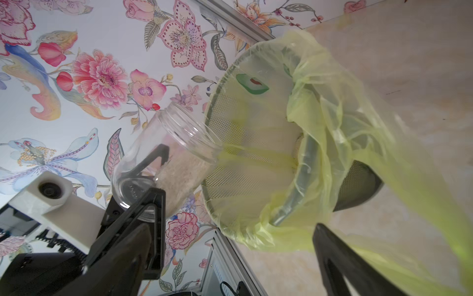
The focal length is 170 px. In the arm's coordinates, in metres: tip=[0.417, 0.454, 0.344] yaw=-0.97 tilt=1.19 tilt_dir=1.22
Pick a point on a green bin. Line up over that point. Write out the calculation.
Green bin: pixel (256, 154)
Where the gripper would land: (398, 224)
Offset right in the picture ≈ -0.156 m
Offset up in the picture ≈ 0.124 m
Picture right, in the arm's axes = (cos(yaw), sin(yaw)) = (cos(-0.97), sin(-0.97)) = (0.565, -0.825)
Picture up, in the arm's axes = (-sin(yaw), cos(yaw)) = (0.825, 0.565)
Move = offset right * picture right + offset up * picture up = -0.156 * (0.565, -0.825) + 0.124 * (0.825, 0.565) = (0.014, 0.199) m
Goal = tip + move = (0.417, 0.454) + (0.014, 0.199) = (0.431, 0.653) m
Length of the move = sqrt(0.014^2 + 0.199^2) = 0.199 m
Lined up before the move (within 0.02 m)? 0.199 >= 0.02, so no
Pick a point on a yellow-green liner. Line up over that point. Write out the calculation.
Yellow-green liner: pixel (333, 127)
Where the gripper would land: (398, 224)
Offset right in the picture ≈ 0.039 m (as if seen from straight overhead; perspective puts the point's pixel left of the landing spot)
Offset up in the picture ≈ 0.068 m
Picture right, in the arm's axes = (cos(yaw), sin(yaw)) = (cos(-0.97), sin(-0.97)) = (0.565, -0.825)
Picture up, in the arm's axes = (-sin(yaw), cos(yaw)) = (0.825, 0.565)
Move = offset right * picture right + offset up * picture up = 0.039 * (0.565, -0.825) + 0.068 * (0.825, 0.565) = (0.078, 0.006) m
Goal = tip + move = (0.417, 0.454) + (0.078, 0.006) = (0.495, 0.460) m
Length of the move = sqrt(0.078^2 + 0.006^2) = 0.078 m
Lined up before the move (within 0.02 m)? 0.078 >= 0.02, so no
